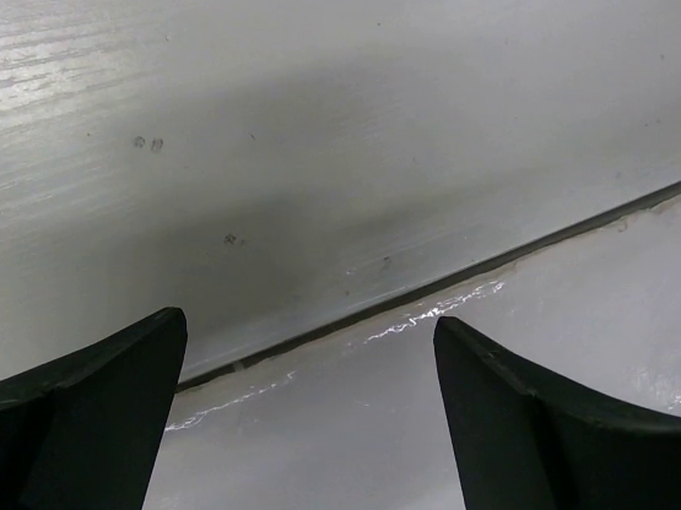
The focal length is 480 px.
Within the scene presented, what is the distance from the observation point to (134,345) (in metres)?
0.112

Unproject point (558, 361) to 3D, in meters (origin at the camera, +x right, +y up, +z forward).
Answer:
(0.108, -0.053, 0.238)

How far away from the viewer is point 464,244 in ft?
0.665

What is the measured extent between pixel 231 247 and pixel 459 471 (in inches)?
3.96

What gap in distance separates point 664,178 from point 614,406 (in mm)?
201

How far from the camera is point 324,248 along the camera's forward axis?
0.590ft

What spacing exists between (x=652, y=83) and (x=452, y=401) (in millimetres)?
181

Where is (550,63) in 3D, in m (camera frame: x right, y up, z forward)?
(0.084, 0.077, 0.196)

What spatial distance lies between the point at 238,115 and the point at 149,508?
14.8cm

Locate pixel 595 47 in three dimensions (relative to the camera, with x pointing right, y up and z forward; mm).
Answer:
(105, 86, 202)

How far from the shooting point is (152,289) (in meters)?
0.161

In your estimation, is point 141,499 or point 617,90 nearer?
point 141,499

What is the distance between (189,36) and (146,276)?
77 mm

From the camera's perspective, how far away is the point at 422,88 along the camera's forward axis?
179mm

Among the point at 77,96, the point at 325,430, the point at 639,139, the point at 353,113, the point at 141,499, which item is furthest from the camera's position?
the point at 639,139

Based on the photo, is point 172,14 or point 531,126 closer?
point 172,14

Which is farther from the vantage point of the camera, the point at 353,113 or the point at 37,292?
the point at 353,113

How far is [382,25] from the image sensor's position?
16.7cm

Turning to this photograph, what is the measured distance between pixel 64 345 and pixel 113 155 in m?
0.064

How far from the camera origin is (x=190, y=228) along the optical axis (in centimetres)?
16.0

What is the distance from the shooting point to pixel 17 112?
13.5cm

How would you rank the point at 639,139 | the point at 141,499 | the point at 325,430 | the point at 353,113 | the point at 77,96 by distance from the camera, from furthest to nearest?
1. the point at 639,139
2. the point at 325,430
3. the point at 353,113
4. the point at 77,96
5. the point at 141,499

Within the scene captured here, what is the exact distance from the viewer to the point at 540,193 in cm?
21.0
